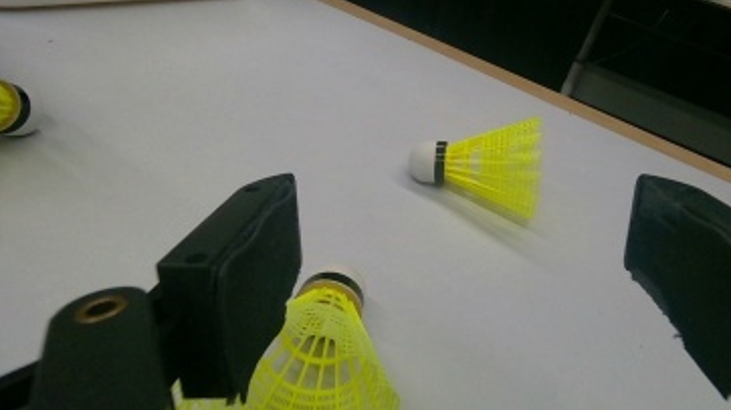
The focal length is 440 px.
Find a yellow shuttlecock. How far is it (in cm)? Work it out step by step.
Position in the image: (487, 164)
Edge pixels: (410, 168), (538, 168)
Span in pixels = 538 - 410 = 128 px
Real span ≈ 7.8 cm
Distance from the camera = focal length * real span / span in pixels = 440 * 7.8 / 128 = 26.8 cm
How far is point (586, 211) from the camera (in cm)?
30.3
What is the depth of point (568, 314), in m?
0.221
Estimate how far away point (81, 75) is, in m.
0.289
